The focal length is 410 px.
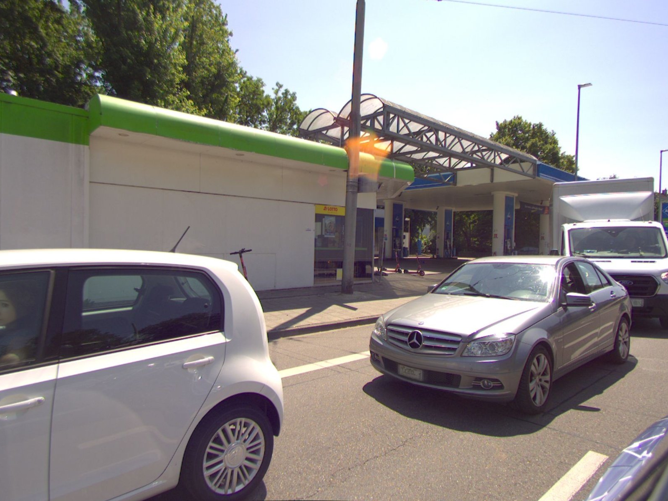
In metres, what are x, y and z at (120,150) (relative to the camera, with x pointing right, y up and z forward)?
(-4.49, 2.02, 8.40)

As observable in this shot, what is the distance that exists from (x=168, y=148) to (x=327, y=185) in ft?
16.1

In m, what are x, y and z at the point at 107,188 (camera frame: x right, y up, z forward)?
(-4.72, 1.24, 8.31)

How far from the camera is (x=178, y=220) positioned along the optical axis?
30.8 feet

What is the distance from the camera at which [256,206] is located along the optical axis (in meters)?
10.9

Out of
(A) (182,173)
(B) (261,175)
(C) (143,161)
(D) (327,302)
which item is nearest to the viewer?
(C) (143,161)

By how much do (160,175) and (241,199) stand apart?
218 cm

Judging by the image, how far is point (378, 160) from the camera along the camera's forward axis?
12403 mm

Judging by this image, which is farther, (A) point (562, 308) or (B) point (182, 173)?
(B) point (182, 173)

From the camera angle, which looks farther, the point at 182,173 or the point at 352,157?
the point at 352,157

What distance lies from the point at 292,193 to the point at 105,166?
4900mm

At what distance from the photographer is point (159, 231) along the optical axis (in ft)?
29.7

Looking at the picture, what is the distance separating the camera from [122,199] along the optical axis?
852cm

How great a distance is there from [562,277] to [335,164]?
682 cm

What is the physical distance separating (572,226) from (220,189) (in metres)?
8.39

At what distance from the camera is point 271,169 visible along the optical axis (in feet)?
36.4

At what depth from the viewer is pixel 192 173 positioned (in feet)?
31.4

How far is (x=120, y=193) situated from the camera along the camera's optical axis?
27.8ft

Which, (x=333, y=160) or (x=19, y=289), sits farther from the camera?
(x=333, y=160)

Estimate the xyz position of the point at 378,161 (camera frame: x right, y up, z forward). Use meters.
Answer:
(1.28, 2.53, 12.38)

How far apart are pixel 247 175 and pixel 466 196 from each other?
24496 mm

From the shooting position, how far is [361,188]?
11687mm

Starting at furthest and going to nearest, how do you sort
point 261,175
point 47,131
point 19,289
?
point 261,175, point 47,131, point 19,289
